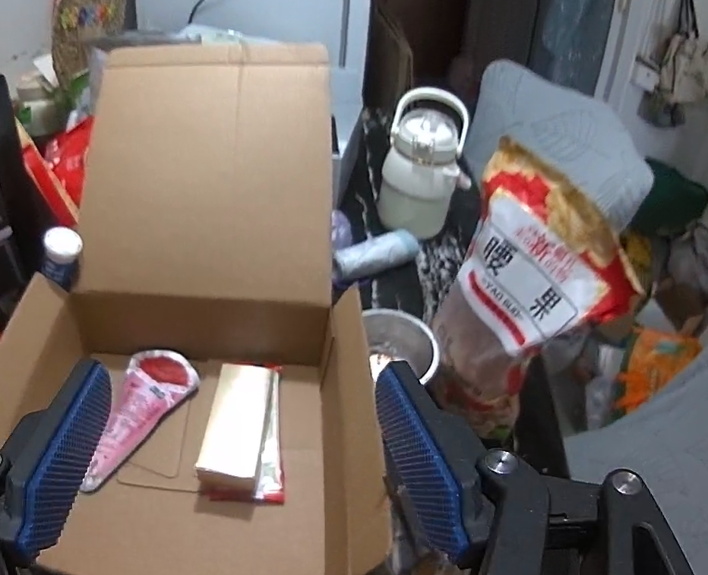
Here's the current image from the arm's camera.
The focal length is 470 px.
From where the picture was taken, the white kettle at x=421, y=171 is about 22.1 in away.
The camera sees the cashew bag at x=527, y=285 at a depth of 13.8 in.
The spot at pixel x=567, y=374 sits 58.1 in from the camera.
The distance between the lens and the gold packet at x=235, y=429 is 13.4 in.
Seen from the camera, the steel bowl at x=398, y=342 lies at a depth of 18.5 in.
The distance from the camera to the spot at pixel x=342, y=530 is 11.1 in.
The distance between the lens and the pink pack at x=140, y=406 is 14.7 in.
